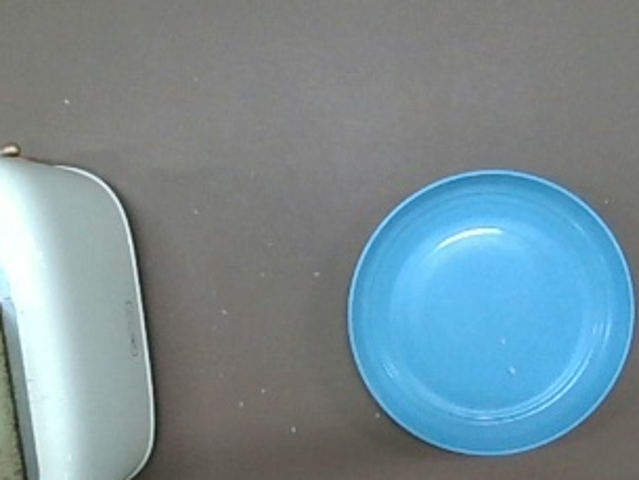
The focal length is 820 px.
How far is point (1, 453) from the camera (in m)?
0.41
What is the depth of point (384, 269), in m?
0.57
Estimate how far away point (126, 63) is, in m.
0.57
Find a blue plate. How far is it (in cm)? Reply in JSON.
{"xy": [491, 313], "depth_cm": 58.0}
